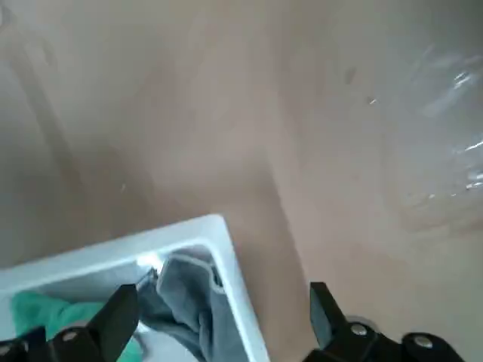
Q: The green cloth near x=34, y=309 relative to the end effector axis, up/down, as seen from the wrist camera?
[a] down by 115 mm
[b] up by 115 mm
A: a
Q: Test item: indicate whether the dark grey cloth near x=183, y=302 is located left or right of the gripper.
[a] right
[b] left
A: b
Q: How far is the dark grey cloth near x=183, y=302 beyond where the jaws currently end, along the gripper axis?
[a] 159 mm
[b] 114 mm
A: a
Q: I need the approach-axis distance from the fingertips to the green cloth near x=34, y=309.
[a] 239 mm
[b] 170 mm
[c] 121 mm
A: b
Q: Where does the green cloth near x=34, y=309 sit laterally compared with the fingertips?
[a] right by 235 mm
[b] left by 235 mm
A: b
